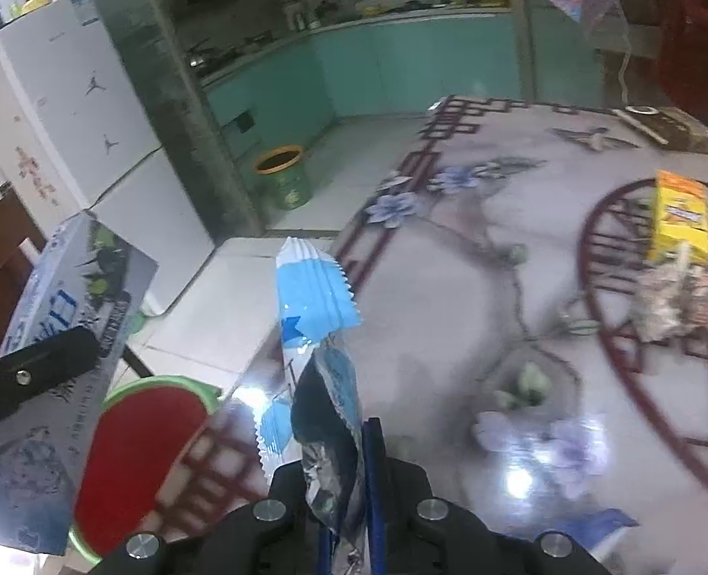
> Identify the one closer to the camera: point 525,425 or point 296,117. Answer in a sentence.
Point 525,425 and point 296,117 differ in depth, and the closer of them is point 525,425.
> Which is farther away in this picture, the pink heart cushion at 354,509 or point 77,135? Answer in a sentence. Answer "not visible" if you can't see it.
not visible
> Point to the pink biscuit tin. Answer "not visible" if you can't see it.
not visible
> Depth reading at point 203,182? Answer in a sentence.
In this image, the depth of point 203,182 is roughly 181.7cm.
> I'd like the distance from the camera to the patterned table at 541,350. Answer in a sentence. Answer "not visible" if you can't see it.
Seen from the camera, the patterned table at 541,350 lies at a depth of 26.1cm.
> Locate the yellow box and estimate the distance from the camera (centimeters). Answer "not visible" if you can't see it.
680,215, 27.4cm
